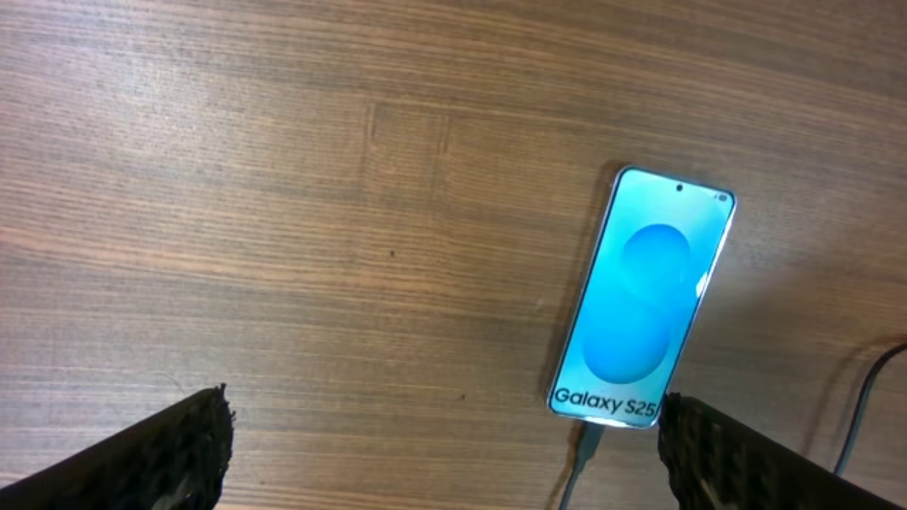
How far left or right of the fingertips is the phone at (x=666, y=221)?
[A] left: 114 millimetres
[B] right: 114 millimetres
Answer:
B
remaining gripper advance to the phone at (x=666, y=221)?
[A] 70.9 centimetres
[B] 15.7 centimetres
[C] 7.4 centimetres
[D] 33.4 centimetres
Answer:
B
